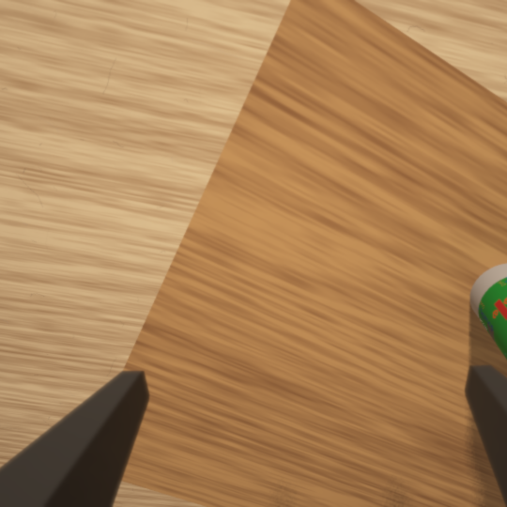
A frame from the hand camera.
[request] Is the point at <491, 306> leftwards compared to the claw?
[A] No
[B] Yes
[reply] A
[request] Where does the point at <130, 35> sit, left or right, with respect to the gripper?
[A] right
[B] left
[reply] B
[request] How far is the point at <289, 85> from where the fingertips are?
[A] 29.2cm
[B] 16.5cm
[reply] B
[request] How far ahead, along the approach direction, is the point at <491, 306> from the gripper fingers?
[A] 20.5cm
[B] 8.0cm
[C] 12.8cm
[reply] C
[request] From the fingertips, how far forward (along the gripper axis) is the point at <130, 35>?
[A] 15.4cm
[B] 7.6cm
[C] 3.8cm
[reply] A
